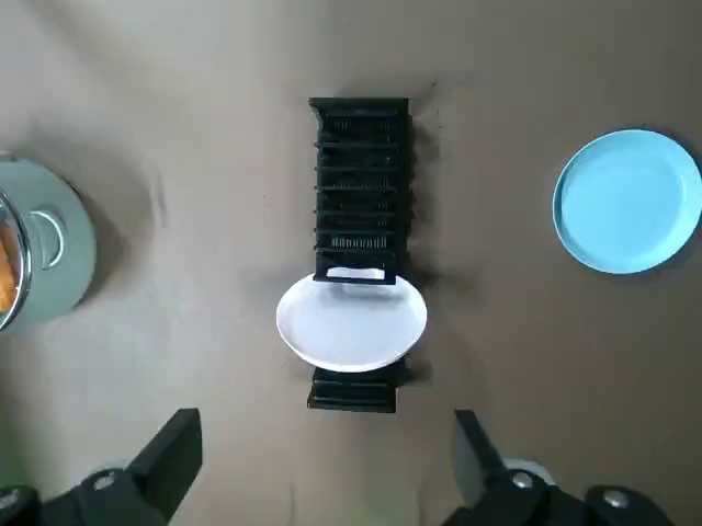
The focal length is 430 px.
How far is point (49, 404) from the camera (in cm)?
68.9
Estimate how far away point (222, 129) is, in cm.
59.4
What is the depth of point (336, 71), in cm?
56.9
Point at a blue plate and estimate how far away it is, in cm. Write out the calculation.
Pixel: (627, 196)
Edge pixels: (627, 129), (627, 273)
Span in pixels = 273 − 129 = 144 px
Actual span ≈ 18.6 cm
Depth = focal length × actual span / span in pixels = 430 × 18.6 / 144 = 55.5 cm
